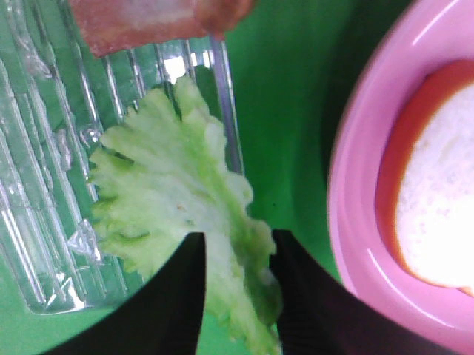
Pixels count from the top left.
> Along the gripper's pointing direction, how far is the fingertip plane from the lettuce?
(A) 79 millimeters (B) 37 millimeters
(B)
> By how much, and which way, is the plate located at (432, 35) off to the side of the gripper?
(A) 71 millimeters to the right (B) 71 millimeters to the left
(A)
> How should I move, left or right, to get my gripper in line with the lettuce?
(A) right (B) left
(B)
> What's the z-distance of the plate from the camera?
(A) 75 millimeters (B) 42 millimeters (C) 24 millimeters (D) 132 millimeters
(D)
